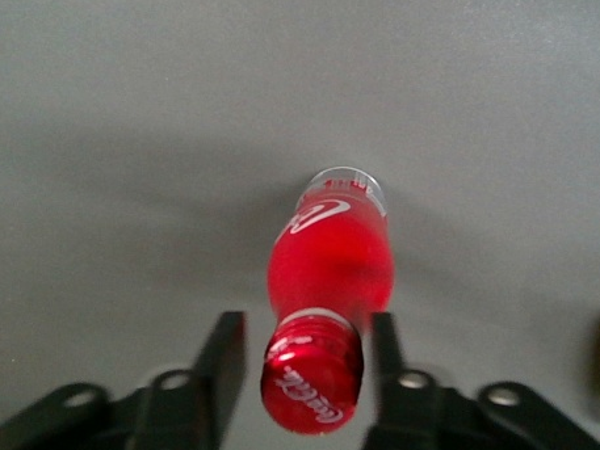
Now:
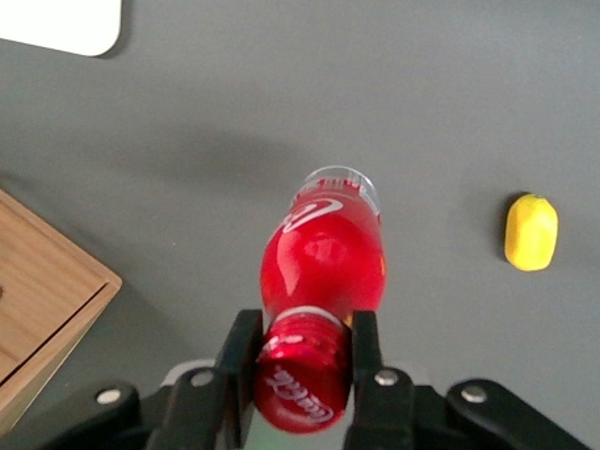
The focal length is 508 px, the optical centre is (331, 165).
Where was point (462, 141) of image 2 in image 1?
[525, 222]
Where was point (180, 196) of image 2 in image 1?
[52, 325]
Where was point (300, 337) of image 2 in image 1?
moved
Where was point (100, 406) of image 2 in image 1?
on the gripper
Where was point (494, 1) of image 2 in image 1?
out of view
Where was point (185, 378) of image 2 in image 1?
on the gripper
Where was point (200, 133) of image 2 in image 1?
[81, 219]
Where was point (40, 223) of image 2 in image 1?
out of view
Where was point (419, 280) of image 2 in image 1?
out of view
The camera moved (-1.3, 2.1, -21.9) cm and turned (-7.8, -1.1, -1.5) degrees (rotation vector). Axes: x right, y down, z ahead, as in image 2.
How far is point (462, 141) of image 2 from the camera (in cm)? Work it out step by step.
Same point in image 1: (525, 222)
Lens distortion: small
With the camera's turn undone = (525, 222) rotated by (7.8, 1.1, 1.5) degrees = (534, 158)
Disparity in x = 534 - 462 = 72 px
Pixels from centre = 534 - 331 = 203 px
Depth = (focal length · move right - pixels from centre · move ahead) / disparity = (508 · (-1.3) - 203 · (-21.9)) / 72 = (-660.4 - (-4445.7)) / 72 = 3785.3 / 72 = 52.6 cm
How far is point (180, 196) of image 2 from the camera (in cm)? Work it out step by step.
Same point in image 1: (52, 325)
Lens distortion: small
With the camera's turn undone = (52, 325) rotated by (7.8, 1.1, 1.5) degrees = (70, 244)
Disparity in x = 70 - 180 = -110 px
Pixels from centre = 70 - 331 = -261 px
Depth = (focal length · move right - pixels from centre · move ahead) / disparity = (508 · (-1.3) - (-261) · (-21.9)) / (-110) = (-660.4 - 5715.9) / (-110) = -6376.3 / (-110) = 58.0 cm
